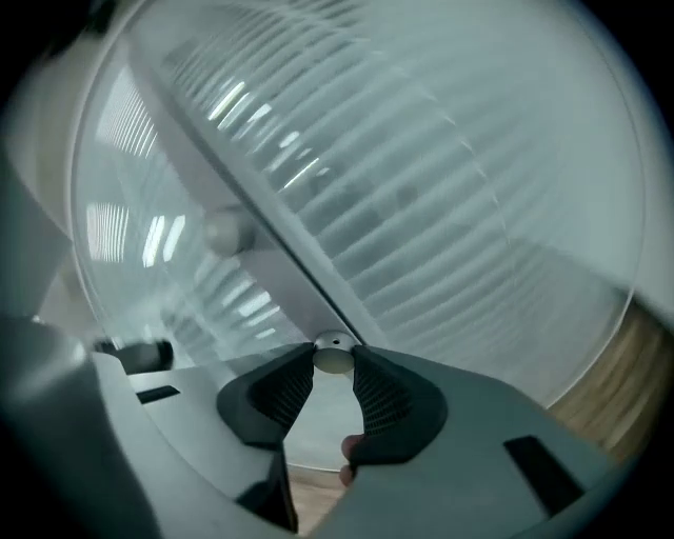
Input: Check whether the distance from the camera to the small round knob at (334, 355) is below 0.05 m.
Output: No.
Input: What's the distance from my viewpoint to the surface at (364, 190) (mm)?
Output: Roughly 117 mm from the viewpoint.
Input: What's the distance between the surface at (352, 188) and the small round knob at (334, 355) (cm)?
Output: 12.6 cm
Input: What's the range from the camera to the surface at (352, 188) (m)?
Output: About 0.117 m from the camera.
